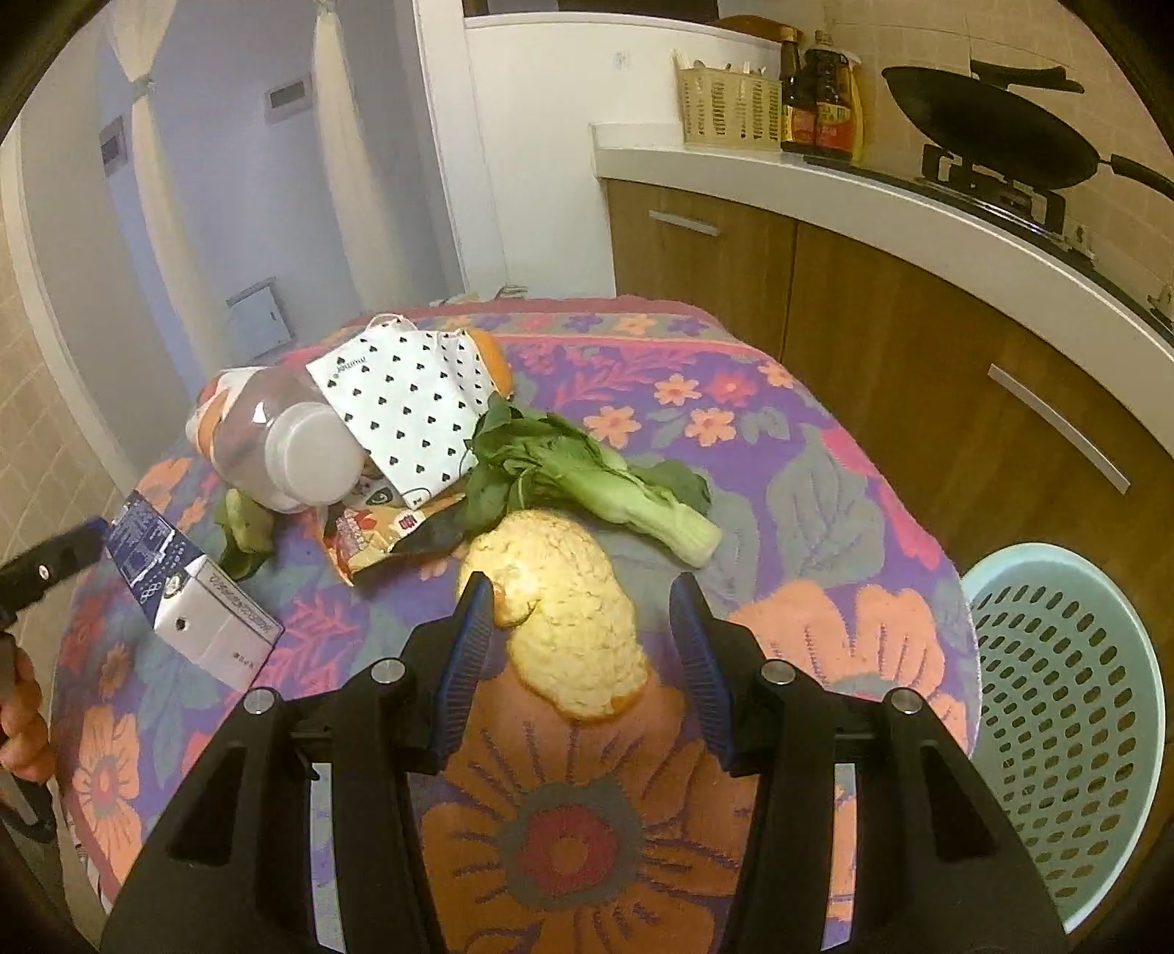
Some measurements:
To grasp the orange peel, the gripper must open about 4cm.
Looking at the orange peel and the flowered counter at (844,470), what sits nearer the lens is the orange peel.
The flowered counter lies at a distance from the orange peel at (569,632) of about 14cm.
